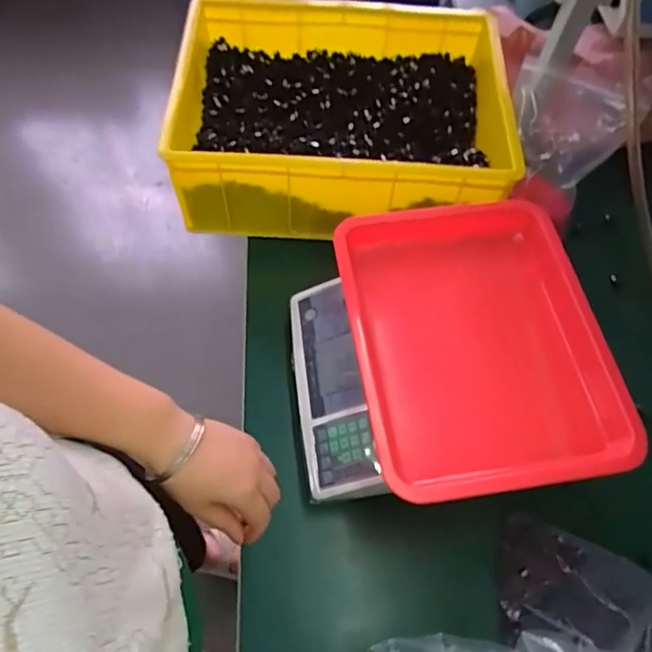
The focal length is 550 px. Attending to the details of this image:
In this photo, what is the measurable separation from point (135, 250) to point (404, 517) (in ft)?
5.35

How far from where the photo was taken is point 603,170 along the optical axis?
882mm

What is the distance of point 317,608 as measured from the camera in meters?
0.63

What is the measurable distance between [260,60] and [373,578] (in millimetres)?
800

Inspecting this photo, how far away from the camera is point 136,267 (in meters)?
2.04

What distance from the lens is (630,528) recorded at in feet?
2.15

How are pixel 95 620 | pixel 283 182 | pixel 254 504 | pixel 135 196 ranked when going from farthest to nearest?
1. pixel 135 196
2. pixel 283 182
3. pixel 254 504
4. pixel 95 620

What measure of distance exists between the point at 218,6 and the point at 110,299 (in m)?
1.48

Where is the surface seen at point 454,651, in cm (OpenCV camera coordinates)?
(13.5, 34.3, 57.9)

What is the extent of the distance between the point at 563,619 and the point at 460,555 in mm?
119

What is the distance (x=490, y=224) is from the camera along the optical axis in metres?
0.66

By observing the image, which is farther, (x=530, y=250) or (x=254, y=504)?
(x=530, y=250)

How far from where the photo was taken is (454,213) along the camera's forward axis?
2.193 ft

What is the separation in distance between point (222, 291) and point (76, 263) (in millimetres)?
583

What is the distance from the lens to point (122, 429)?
0.43 metres

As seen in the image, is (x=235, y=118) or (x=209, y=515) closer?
(x=209, y=515)

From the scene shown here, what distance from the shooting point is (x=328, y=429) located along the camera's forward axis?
63.0cm

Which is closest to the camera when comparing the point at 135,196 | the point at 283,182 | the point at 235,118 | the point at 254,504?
the point at 254,504

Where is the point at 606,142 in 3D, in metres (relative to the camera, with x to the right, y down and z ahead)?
(0.398, -0.261, 0.777)

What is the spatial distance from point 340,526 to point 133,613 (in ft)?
1.30

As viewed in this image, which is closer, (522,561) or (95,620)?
(95,620)

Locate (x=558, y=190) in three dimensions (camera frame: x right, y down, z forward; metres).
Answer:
(0.345, -0.202, 0.813)

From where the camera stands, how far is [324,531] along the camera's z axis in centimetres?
66.9
